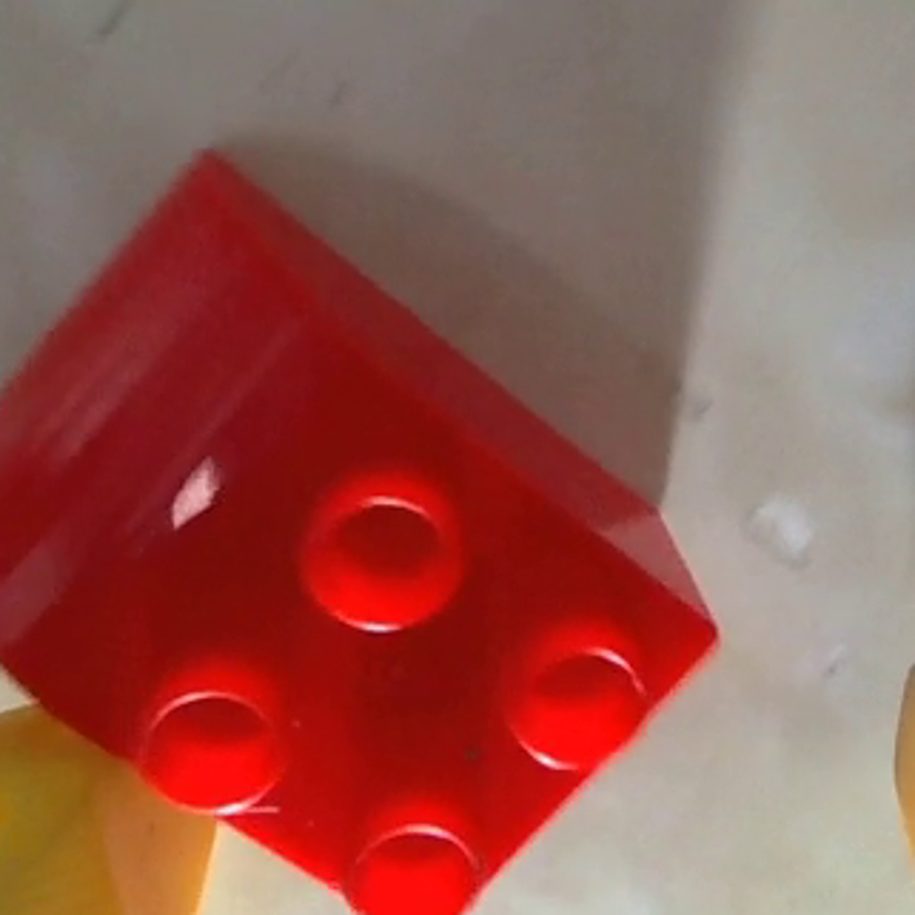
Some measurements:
[INFO] the red lego seen at (249,525) camera depth (mm): 68
[INFO] left-right and up-down from the gripper's centerline to the red lego seen at (249,525) (mm; positive means left and up): [19, 30]
